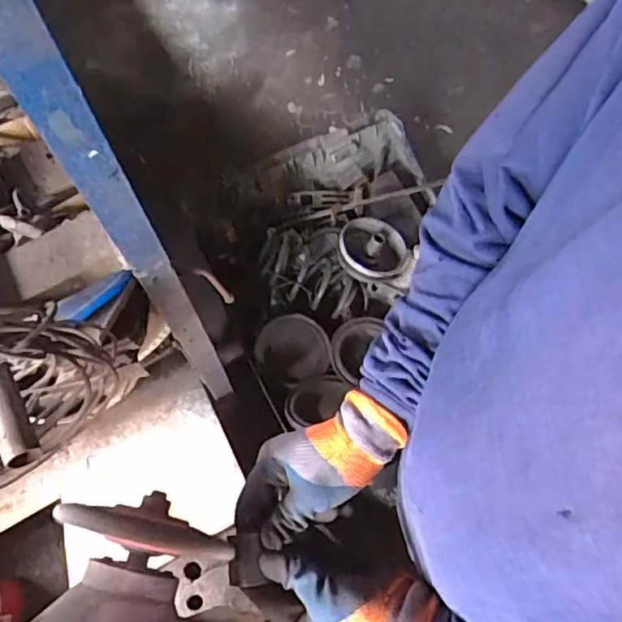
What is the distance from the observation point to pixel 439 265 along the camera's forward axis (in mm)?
490

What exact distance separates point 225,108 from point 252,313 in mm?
758

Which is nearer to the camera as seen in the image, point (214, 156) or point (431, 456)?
point (431, 456)

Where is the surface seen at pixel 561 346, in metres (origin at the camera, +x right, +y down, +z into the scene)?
(0.138, 0.019, 0.318)

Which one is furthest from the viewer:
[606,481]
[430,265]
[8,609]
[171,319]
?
[8,609]

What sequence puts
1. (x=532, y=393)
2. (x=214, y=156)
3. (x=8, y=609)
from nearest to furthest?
(x=532, y=393) → (x=8, y=609) → (x=214, y=156)

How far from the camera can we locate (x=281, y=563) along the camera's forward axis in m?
0.459

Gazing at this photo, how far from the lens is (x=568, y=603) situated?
312 millimetres

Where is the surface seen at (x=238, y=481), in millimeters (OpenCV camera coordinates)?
(-158, 370, 1250)

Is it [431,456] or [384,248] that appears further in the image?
[384,248]

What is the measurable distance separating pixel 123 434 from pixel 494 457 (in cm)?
121.7

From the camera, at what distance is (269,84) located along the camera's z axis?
78.09 inches

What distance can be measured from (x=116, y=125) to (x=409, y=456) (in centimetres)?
159.3

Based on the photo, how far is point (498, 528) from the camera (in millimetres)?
345

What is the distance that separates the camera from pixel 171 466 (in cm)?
134.2

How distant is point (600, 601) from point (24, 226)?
44.59 inches

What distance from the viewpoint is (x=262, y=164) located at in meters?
1.693

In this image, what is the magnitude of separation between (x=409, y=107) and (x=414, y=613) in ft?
6.132

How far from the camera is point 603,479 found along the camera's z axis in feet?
0.927

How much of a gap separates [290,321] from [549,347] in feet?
4.002

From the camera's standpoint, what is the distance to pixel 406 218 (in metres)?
1.673

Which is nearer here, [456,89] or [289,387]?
[289,387]

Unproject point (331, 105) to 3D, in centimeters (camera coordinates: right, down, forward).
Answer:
(7.3, -72.3, 202.2)
